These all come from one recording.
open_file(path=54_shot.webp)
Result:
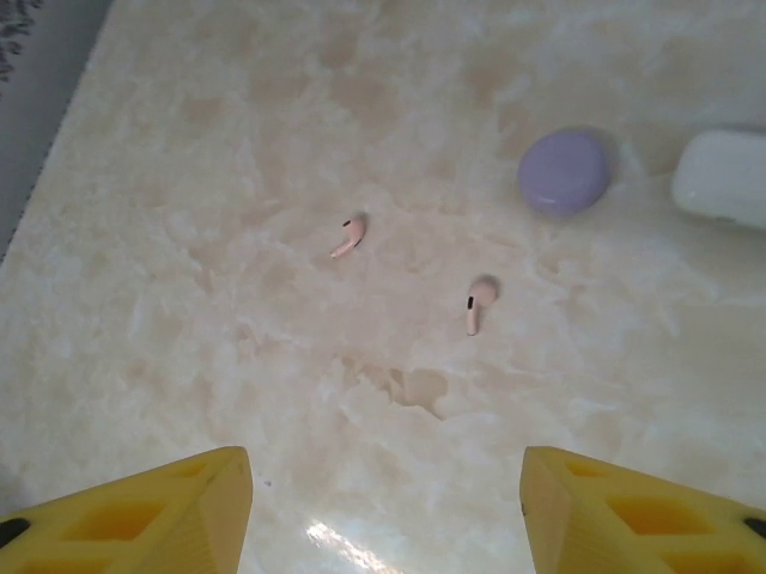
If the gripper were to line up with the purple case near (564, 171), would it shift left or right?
right
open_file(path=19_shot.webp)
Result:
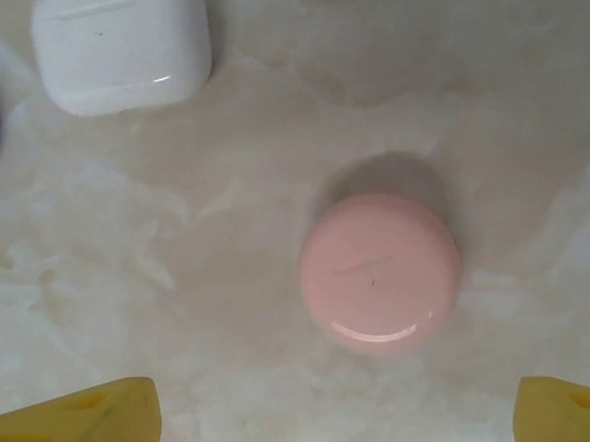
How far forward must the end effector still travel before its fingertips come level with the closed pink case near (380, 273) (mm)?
54
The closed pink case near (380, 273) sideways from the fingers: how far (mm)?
13 right
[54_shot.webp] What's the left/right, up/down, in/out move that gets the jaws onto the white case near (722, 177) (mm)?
169 right, 23 up, 164 forward
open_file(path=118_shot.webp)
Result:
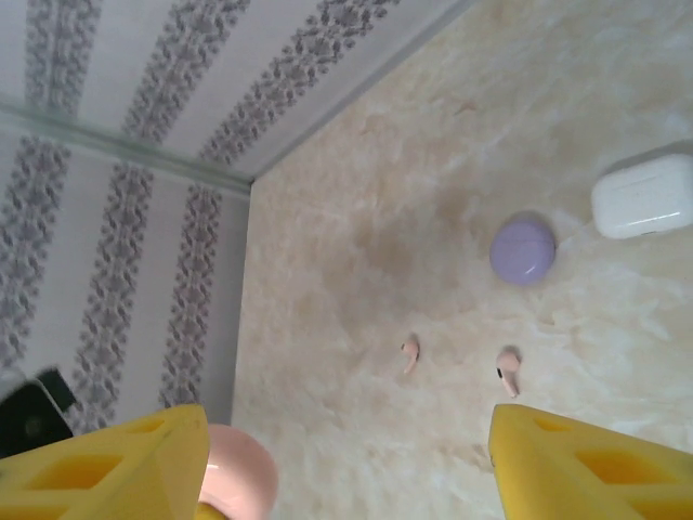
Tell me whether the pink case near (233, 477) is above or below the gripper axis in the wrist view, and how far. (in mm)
65 down
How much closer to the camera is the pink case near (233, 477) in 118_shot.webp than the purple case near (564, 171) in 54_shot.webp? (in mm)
110
